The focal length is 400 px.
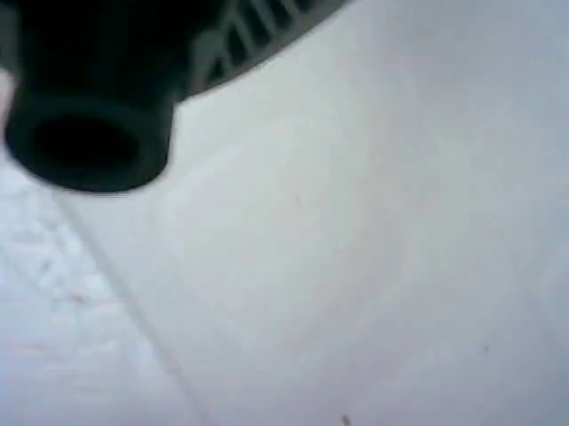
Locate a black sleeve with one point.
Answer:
(87, 134)

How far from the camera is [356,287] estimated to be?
0.240 meters

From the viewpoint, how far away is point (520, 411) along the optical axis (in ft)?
0.856

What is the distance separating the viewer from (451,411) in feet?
0.854

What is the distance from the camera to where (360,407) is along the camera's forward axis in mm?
259
